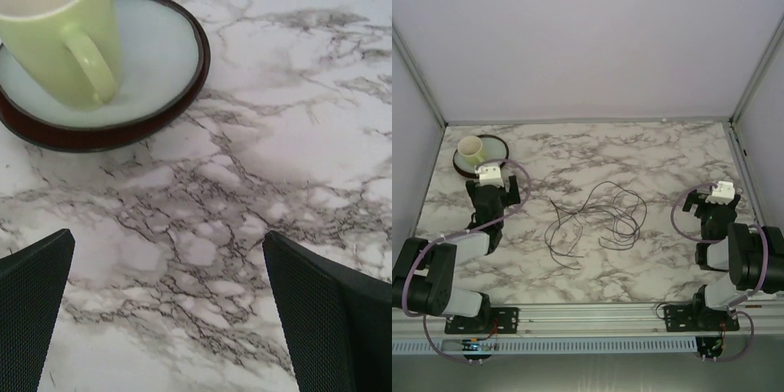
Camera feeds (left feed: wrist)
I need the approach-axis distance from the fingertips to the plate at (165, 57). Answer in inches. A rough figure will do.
about 8 inches
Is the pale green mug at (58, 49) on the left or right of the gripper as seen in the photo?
left
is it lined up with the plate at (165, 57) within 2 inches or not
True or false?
true
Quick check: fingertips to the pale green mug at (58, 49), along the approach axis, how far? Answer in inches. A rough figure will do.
about 4 inches
